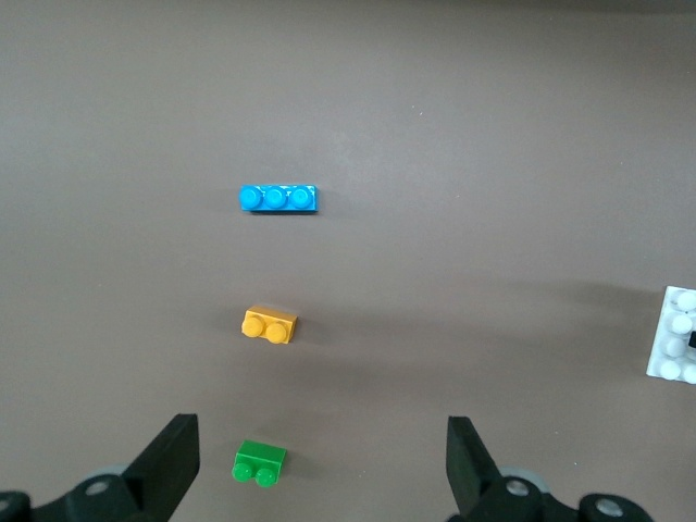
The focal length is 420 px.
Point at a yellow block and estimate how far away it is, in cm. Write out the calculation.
Location: (266, 323)
Edges: (244, 318), (292, 331)
Size in the image = √((292 - 244)² + (331 - 318)²) = 50 px
Physical size ≈ 6.3 cm
Depth = focal length · physical size / size in the image = 420 · 6.3 / 50 = 52.9 cm
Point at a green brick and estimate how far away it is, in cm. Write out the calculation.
Location: (259, 461)
Edges: (235, 458), (280, 469)
Size in the image = √((280 - 235)² + (469 - 458)²) = 46 px
Physical size ≈ 6.3 cm
Depth = focal length · physical size / size in the image = 420 · 6.3 / 46 = 57.5 cm
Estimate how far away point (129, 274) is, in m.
0.59
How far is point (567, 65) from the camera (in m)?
0.55
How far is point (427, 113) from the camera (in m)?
0.56
